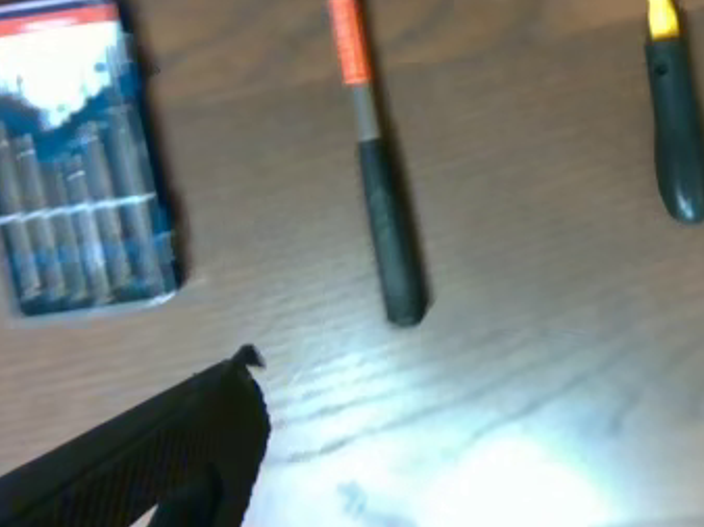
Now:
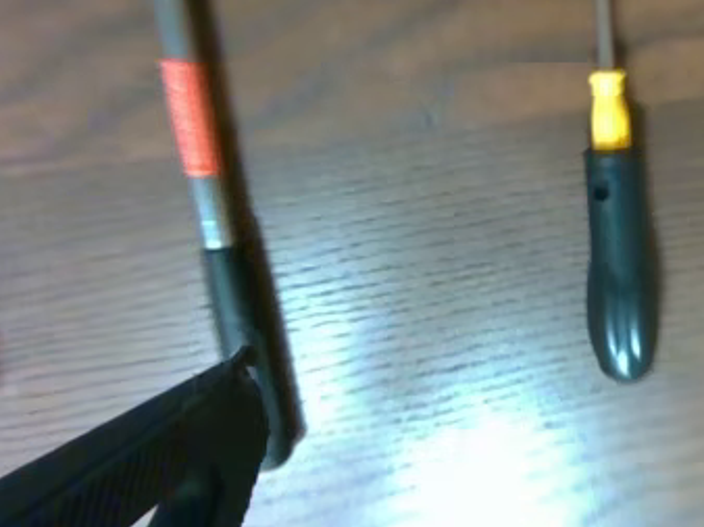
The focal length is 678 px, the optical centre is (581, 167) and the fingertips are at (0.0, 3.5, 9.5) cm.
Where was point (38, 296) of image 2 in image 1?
[227, 199]
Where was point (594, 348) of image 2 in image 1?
[665, 197]
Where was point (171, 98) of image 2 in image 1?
[337, 26]
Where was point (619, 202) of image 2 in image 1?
[675, 76]
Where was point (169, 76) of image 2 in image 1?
[335, 9]
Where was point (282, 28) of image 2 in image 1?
out of view
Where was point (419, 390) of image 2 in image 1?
[527, 256]
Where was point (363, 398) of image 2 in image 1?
[482, 268]
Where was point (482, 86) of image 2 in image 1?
[564, 5]
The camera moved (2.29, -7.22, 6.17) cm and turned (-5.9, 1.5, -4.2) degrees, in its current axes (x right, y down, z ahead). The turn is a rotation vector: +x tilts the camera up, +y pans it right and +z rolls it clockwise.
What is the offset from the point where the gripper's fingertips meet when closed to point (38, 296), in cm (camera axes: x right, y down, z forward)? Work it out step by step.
Match in image 1: (227, 199)
Lens distortion: small
With the camera's turn undone = (227, 199) rotated by (5.9, -1.5, 4.2) degrees = (204, 102)
Parallax in y = 102 - 296 = -194 px
Pixels from centre = 102 - 167 = -65 px
Depth = (focal length * move down - pixels from centre * move ahead) / parallax = (678 * (-7.22) - (-65) * 6.17) / (-194) = (-4895.16 - (-401.05)) / (-194) = -4494.11 / (-194) = 23.2 cm
Right of the camera: about -18.8 cm
Down from the camera: about 4.5 cm
From the fingertips = (right, down, depth) - fingertips = (-18.8, 4.5, 23.2) - (0.0, 3.5, 9.5) = (-18.8, 1.0, 13.7) cm
Is that point where the fingertips would close? no
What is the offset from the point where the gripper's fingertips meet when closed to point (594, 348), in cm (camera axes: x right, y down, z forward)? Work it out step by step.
Match in image 1: (665, 197)
Lens distortion: small
With the camera's turn undone = (665, 197) rotated by (5.9, -1.5, 4.2) degrees = (647, 133)
Parallax in y = 133 - 348 = -215 px
Pixels from centre = 133 - 167 = -34 px
Depth = (focal length * move down - pixels from centre * move ahead) / parallax = (678 * (-7.22) - (-34) * 6.17) / (-215) = (-4895.16 - (-209.78)) / (-215) = -4685.38 / (-215) = 21.8 cm
Right of the camera = (x - centre x) * depth / focal length = (594 - 581) * 21.8 / 678 = 0.4 cm
Down from the camera = (y - centre y) * depth / focal length = (348 - 167) * 21.8 / 678 = 5.8 cm
From the fingertips = (right, down, depth) - fingertips = (0.4, 5.8, 21.8) - (0.0, 3.5, 9.5) = (0.4, 2.3, 12.3) cm
Is that point where the fingertips would close? no
